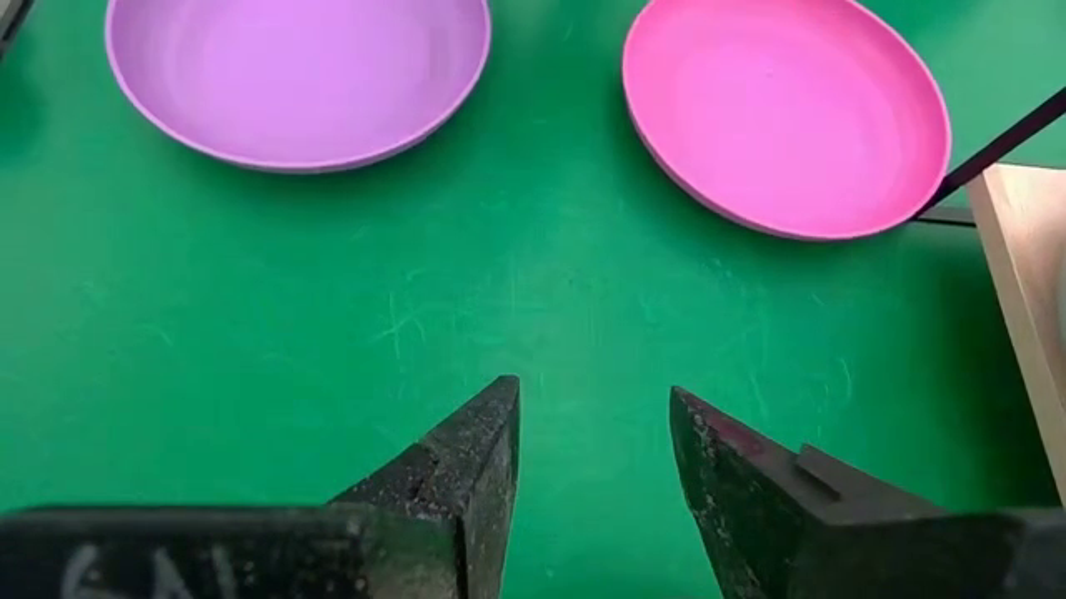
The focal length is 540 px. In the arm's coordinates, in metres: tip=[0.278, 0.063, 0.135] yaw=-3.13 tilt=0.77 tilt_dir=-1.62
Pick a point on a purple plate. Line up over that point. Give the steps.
Purple plate: at (290, 85)
Spot straight below the gripper: (541, 468)
Error right in the picture ≈ -0.138 m
Error up in the picture ≈ 0.197 m
Picture right, in the arm's axes = (cos(yaw), sin(yaw)) = (cos(-3.13), sin(-3.13)) = (-1.000, -0.012)
Picture up, in the arm's axes = (-sin(yaw), cos(yaw)) = (0.012, -1.000)
Move = error right * picture right + error up * picture up = -0.138 * (-1.000, -0.012) + 0.197 * (0.012, -1.000) = (0.140, -0.195) m
Target = tip + move = (0.278, 0.063) + (0.140, -0.195) = (0.418, -0.132) m
Length of the move = sqrt(0.140^2 + (-0.195)^2) = 0.240 m
Lined up before the move (within 0.02 m)? 0.240 >= 0.02, so no
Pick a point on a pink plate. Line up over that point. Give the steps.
Pink plate: at (790, 113)
Spot straight below the gripper: (541, 468)
Error right in the picture ≈ 0.152 m
Error up in the picture ≈ 0.209 m
Picture right, in the arm's axes = (cos(yaw), sin(yaw)) = (cos(-3.13), sin(-3.13)) = (-1.000, -0.012)
Picture up, in the arm's axes = (-sin(yaw), cos(yaw)) = (0.012, -1.000)
Move = error right * picture right + error up * picture up = 0.152 * (-1.000, -0.012) + 0.209 * (0.012, -1.000) = (-0.149, -0.211) m
Target = tip + move = (0.278, 0.063) + (-0.149, -0.211) = (0.129, -0.148) m
Length of the move = sqrt((-0.149)^2 + (-0.211)^2) = 0.258 m
Lined up before the move (within 0.02 m)? 0.258 >= 0.02, so no
